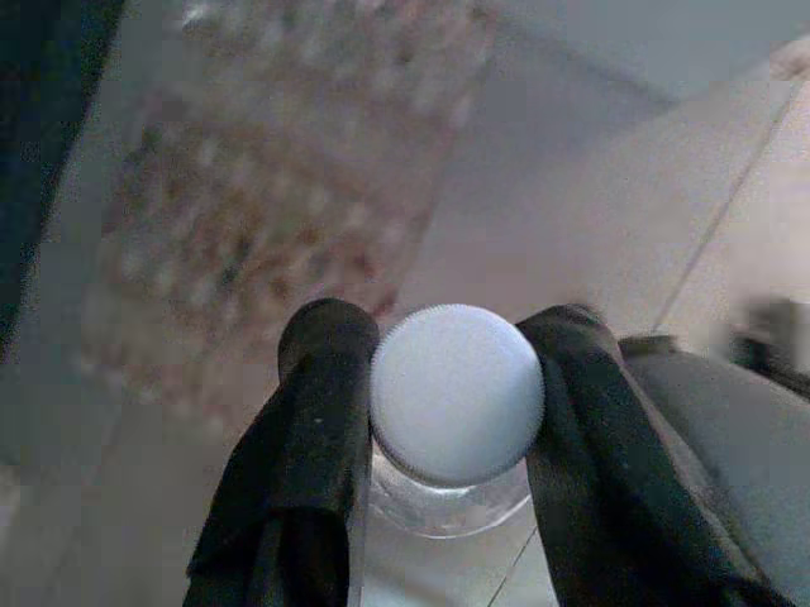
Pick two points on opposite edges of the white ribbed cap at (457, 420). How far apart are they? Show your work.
Physical size ≈ 2.7 cm
Edges: (457, 305), (457, 486)
Size in pixels = 486 − 305 = 181 px
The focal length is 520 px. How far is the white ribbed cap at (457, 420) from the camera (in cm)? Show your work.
Distance = focal length × physical size ÷ size in pixels = 520 × 2.7 ÷ 181 = 7.8 cm
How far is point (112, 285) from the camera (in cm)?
69.4
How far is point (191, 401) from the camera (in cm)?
71.0
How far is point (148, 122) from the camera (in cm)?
66.0
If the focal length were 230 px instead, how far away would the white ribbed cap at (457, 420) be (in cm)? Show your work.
Distance = focal length × physical size ÷ size in pixels = 230 × 2.7 ÷ 181 = 3.4 cm
